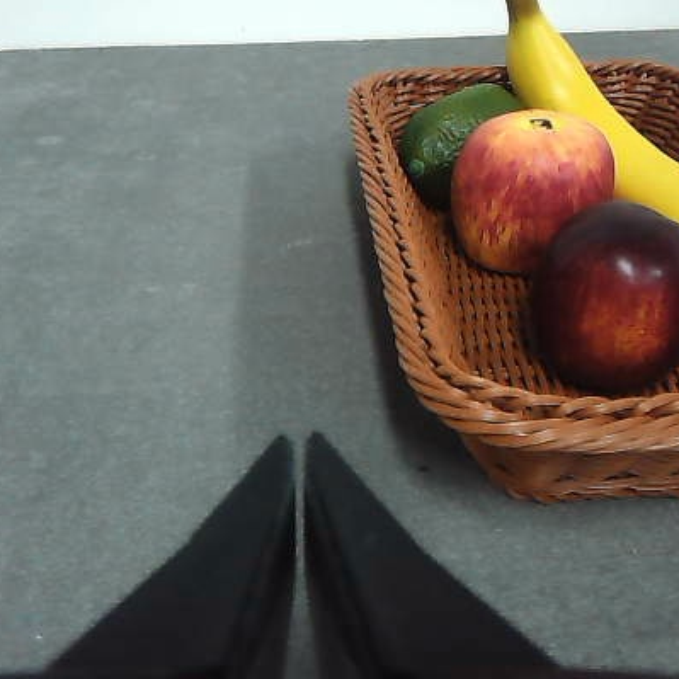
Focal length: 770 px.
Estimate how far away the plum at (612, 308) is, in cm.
27.7
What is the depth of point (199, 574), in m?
0.08
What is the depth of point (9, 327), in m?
0.35
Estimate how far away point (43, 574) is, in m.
0.24
